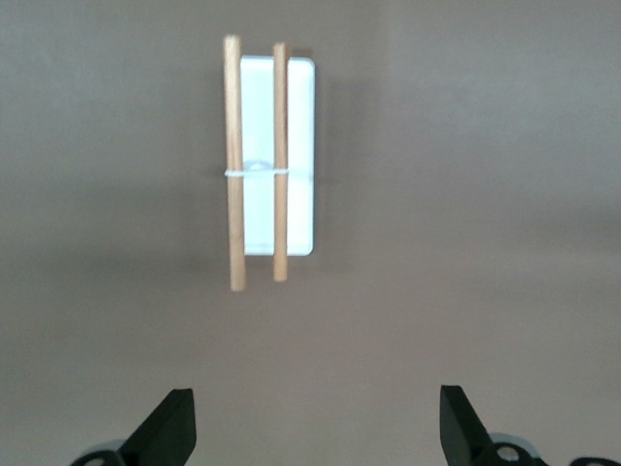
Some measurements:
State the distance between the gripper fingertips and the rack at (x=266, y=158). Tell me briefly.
Around 38.4 centimeters, I'd say.
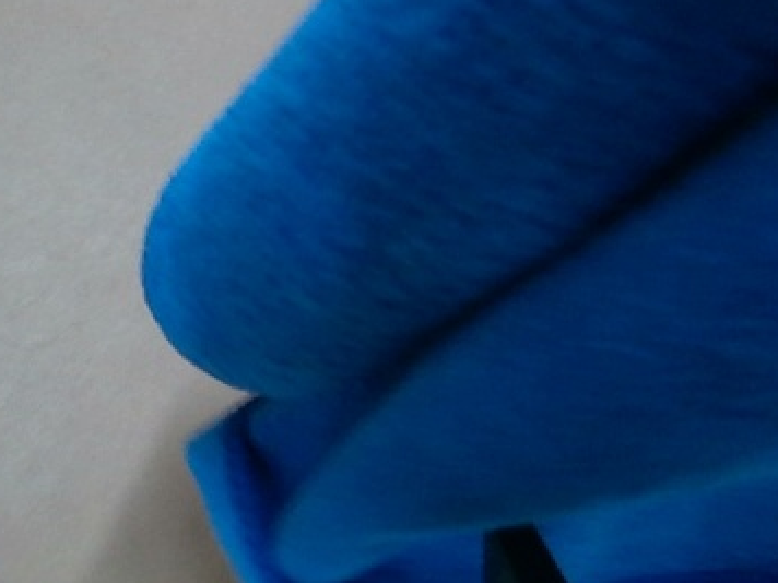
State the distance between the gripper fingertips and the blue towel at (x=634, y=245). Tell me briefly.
Around 9.9 centimeters, I'd say.
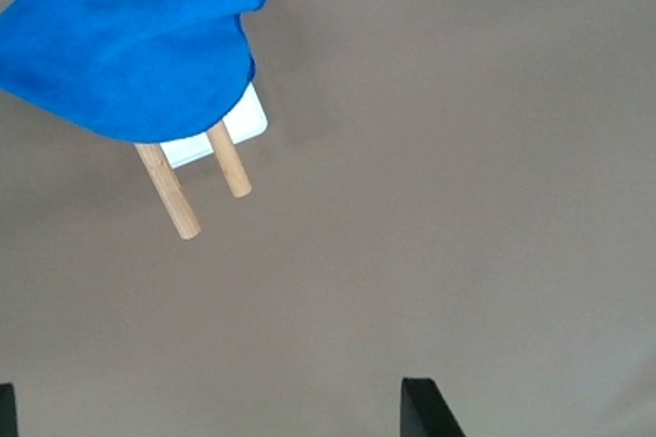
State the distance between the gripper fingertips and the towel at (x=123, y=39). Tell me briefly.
Around 23.5 centimeters, I'd say.
